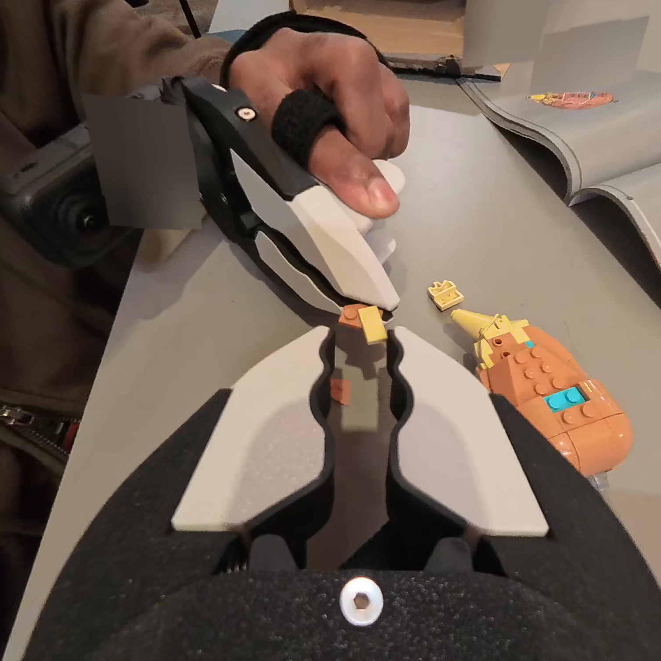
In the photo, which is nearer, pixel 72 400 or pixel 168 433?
pixel 168 433

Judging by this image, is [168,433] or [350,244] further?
[168,433]

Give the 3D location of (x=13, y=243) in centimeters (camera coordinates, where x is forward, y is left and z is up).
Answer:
(23.7, 18.8, 5.1)

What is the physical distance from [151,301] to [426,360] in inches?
8.77

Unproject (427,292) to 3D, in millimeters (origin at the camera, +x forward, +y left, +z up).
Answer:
(225, -64, 23)

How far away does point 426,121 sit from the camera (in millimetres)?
316

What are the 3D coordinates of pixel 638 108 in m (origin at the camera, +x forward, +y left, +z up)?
(0.240, -0.218, 0.155)

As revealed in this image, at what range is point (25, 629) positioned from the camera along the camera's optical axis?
171 millimetres

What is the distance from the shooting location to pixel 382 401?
0.196m

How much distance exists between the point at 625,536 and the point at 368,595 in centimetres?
4.8

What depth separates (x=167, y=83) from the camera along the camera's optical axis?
0.171m

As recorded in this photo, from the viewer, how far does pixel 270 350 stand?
0.226 meters

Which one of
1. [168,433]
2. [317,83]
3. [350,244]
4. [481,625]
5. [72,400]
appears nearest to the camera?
[481,625]

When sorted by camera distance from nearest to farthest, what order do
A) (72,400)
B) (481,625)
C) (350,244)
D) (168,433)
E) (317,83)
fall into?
(481,625) → (350,244) → (317,83) → (168,433) → (72,400)

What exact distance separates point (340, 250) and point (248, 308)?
12.4cm

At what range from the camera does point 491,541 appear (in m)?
0.057

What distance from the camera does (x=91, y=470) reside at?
0.207 m

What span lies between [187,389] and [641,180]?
1.006 feet

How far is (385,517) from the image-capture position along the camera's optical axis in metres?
0.165

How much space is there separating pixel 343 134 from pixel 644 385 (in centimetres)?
19.7

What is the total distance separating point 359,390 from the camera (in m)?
0.201

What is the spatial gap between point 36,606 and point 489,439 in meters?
0.229
